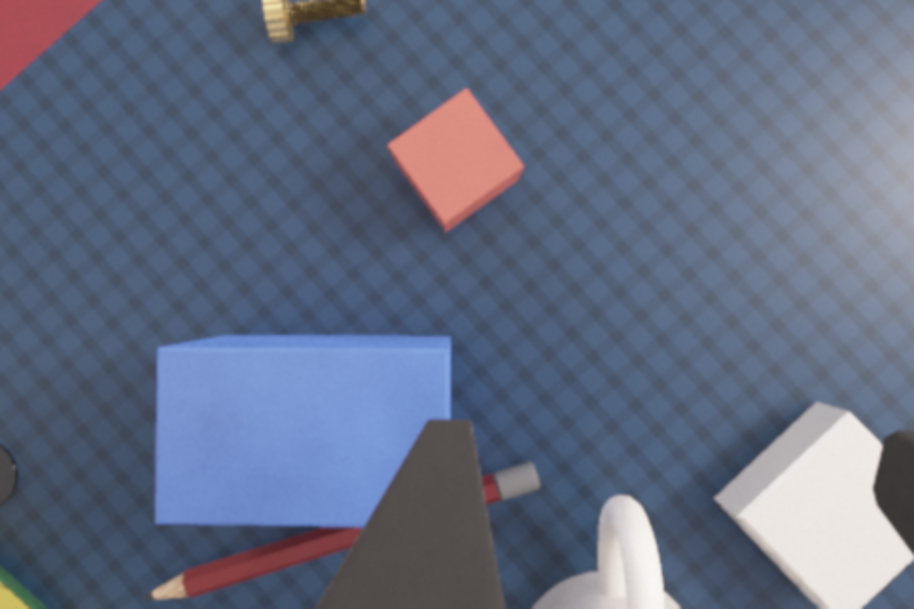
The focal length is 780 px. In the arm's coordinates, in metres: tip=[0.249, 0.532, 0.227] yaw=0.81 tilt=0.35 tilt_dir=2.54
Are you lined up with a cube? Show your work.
Cube: pixel (457, 159)
Where the gripper would land: (548, 362)
Gap right in the picture ≈ -0.035 m
Gap up in the picture ≈ 0.067 m
Picture right, in the arm's axes = (cos(yaw), sin(yaw)) = (cos(0.81), sin(0.81)) = (0.689, 0.724)
Picture up, in the arm's axes = (-sin(yaw), cos(yaw)) = (-0.724, 0.689)
Move = gap right × picture right + gap up × picture up = -0.035 × (0.689, 0.724) + 0.067 × (-0.724, 0.689) = (-0.073, 0.021) m
New position = tip + move = (0.249, 0.532) + (-0.073, 0.021) = (0.176, 0.553) m
Length of the move = √((-0.073)² + 0.021²) = 0.076 m
Lined up (within 0.02 m)? 0.076 ≥ 0.02, so no
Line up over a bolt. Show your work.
Bolt: pixel (303, 12)
Where the gripper would land: (548, 362)
Gap right in the picture ≈ -0.090 m
Gap up in the picture ≈ 0.122 m
Picture right, in the arm's axes = (cos(yaw), sin(yaw)) = (cos(0.81), sin(0.81)) = (0.689, 0.724)
Picture up, in the arm's axes = (-sin(yaw), cos(yaw)) = (-0.724, 0.689)
Move = gap right × picture right + gap up × picture up = -0.090 × (0.689, 0.724) + 0.122 × (-0.724, 0.689) = (-0.150, 0.019) m
New position = tip + move = (0.249, 0.532) + (-0.150, 0.019) = (0.099, 0.551) m
Length of the move = √((-0.150)² + 0.019²) = 0.151 m
Lined up before moving (within 0.02 m)? 0.151 ≥ 0.02, so no
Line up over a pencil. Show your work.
Pencil: pixel (315, 543)
Where the gripper would land: (548, 362)
Gap right in the picture ≈ -0.082 m
Gap up in the picture ≈ -0.065 m
Picture right, in the arm's axes = (cos(yaw), sin(yaw)) = (cos(0.81), sin(0.81)) = (0.689, 0.724)
Picture up, in the arm's axes = (-sin(yaw), cos(yaw)) = (-0.724, 0.689)
Move = gap right × picture right + gap up × picture up = -0.082 × (0.689, 0.724) + (-0.065) × (-0.724, 0.689) = (-0.009, -0.104) m
New position = tip + move = (0.249, 0.532) + (-0.009, -0.104) = (0.240, 0.428) m
Length of the move = √((-0.009)² + (-0.104)²) = 0.104 m
Lined up before moving (within 0.02 m)? 0.104 ≥ 0.02, so no
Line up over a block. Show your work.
Block: pixel (290, 424)
Where the gripper would land: (548, 362)
Gap right in the picture ≈ -0.079 m
Gap up in the picture ≈ -0.014 m
Picture right, in the arm's axes = (cos(yaw), sin(yaw)) = (cos(0.81), sin(0.81)) = (0.689, 0.724)
Picture up, in the arm's axes = (-sin(yaw), cos(yaw)) = (-0.724, 0.689)
Move = gap right × picture right + gap up × picture up = -0.079 × (0.689, 0.724) + (-0.014) × (-0.724, 0.689) = (-0.044, -0.067) m
New position = tip + move = (0.249, 0.532) + (-0.044, -0.067) = (0.205, 0.465) m
Length of the move = √((-0.044)² + (-0.067)²) = 0.080 m
Lined up before moving (within 0.02 m)? 0.080 ≥ 0.02, so no
